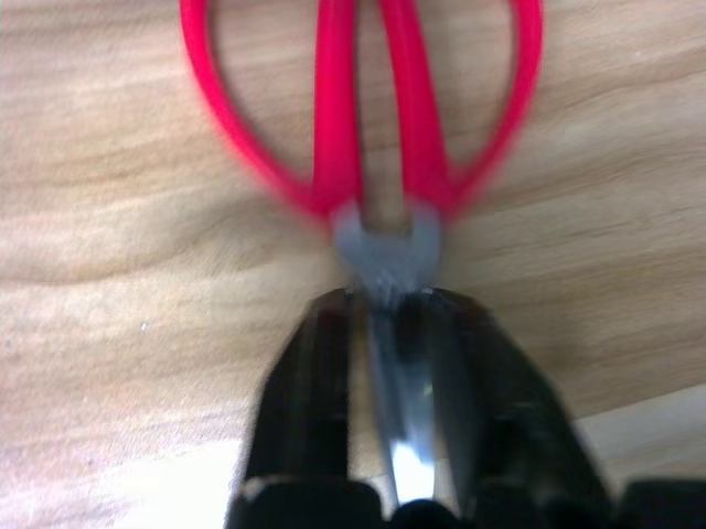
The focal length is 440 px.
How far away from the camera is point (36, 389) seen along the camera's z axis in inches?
4.18

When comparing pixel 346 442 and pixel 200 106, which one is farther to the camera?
pixel 200 106

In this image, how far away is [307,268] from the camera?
11.2cm

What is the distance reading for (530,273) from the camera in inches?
4.47

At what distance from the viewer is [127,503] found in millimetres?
106

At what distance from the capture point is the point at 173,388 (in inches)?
4.26

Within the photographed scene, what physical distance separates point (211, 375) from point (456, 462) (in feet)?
0.207

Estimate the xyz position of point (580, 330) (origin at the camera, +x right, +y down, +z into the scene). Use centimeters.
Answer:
(6.0, 1.7, 11.3)

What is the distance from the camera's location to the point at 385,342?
0.100 metres

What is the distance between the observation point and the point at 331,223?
103 mm

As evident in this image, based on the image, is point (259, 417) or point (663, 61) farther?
point (663, 61)

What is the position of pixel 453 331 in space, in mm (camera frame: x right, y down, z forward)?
(19, 12, 82)

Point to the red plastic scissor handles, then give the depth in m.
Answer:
[337, 110], 0.110 m

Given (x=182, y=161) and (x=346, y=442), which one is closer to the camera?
(x=346, y=442)

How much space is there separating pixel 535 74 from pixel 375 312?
7.8 cm

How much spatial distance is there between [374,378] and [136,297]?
6.3 cm

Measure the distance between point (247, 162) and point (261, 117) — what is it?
0.013 meters

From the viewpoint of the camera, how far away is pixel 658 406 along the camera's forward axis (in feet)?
0.371
